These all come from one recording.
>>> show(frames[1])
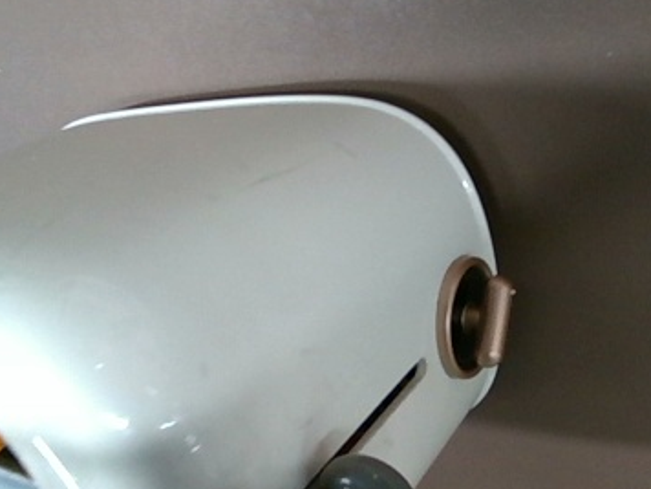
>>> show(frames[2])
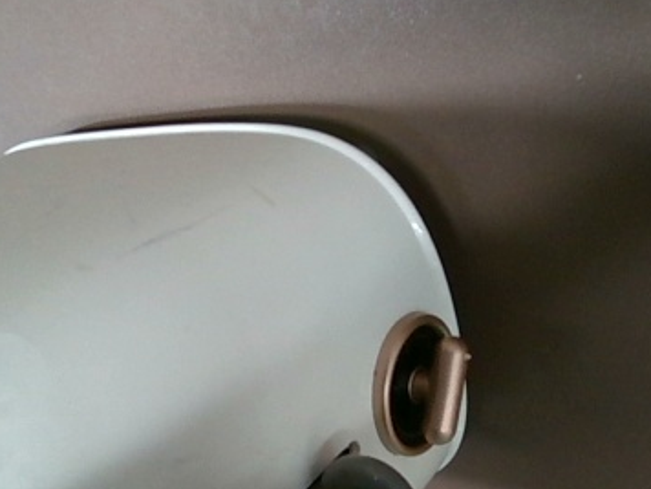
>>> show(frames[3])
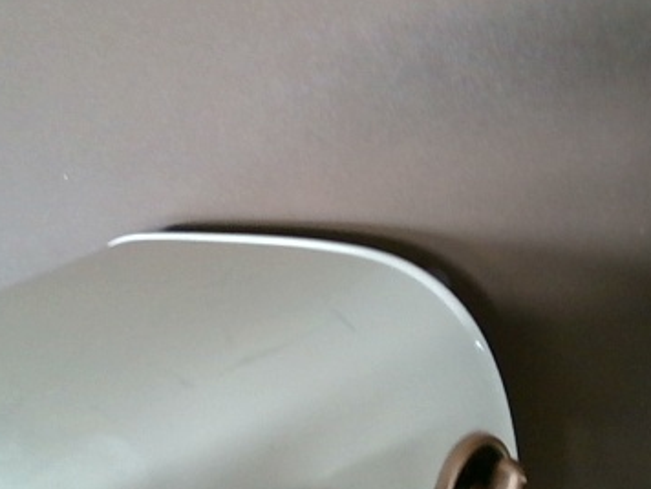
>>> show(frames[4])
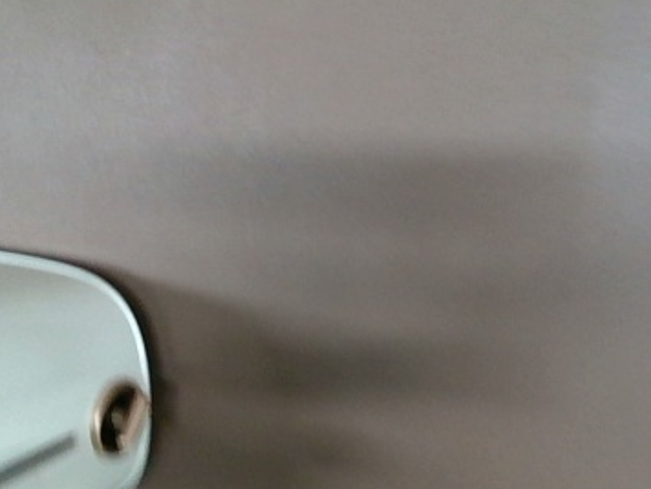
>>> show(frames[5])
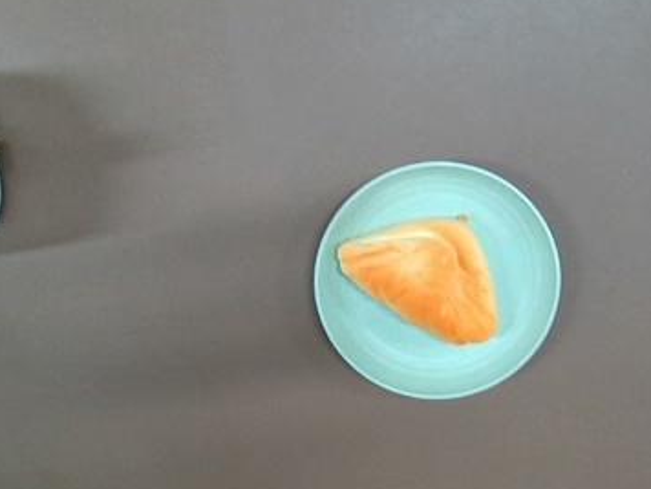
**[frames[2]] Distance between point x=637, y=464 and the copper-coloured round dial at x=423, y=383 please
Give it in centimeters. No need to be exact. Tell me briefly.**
Around 8 centimetres.

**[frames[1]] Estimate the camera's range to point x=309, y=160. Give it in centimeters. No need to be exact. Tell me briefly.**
Somewhere near 20 centimetres.

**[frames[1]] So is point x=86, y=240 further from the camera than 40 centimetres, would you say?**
nope

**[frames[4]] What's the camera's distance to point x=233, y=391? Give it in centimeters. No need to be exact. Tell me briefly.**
Estimated at 39 centimetres.

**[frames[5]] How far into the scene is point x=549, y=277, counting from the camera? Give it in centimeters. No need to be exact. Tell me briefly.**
Somewhere near 57 centimetres.

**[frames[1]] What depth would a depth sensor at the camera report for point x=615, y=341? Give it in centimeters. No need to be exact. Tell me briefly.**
About 25 centimetres.

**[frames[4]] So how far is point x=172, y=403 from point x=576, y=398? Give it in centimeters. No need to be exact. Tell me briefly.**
Roughly 22 centimetres in a straight line.

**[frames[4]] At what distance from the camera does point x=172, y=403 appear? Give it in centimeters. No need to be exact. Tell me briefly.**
It's 40 centimetres away.

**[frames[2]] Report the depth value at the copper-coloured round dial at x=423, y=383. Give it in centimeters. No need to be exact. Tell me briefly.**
That's 19 centimetres.

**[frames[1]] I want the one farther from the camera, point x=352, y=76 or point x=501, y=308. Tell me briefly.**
Point x=352, y=76 sits farther back.

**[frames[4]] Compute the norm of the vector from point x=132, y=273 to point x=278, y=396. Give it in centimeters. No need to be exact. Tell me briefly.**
It's about 11 centimetres.

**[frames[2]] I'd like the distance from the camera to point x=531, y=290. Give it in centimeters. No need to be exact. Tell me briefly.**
Somewhere near 21 centimetres.

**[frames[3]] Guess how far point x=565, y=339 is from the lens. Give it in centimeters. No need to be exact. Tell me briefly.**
Close to 21 centimetres.

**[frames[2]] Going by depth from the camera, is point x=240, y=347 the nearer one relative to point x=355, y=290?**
yep

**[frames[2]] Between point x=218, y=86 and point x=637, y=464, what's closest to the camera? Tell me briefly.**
It's point x=637, y=464.

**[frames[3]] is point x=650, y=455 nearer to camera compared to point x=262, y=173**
yep

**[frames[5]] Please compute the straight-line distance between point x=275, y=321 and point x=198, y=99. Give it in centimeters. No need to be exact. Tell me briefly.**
approx 19 centimetres

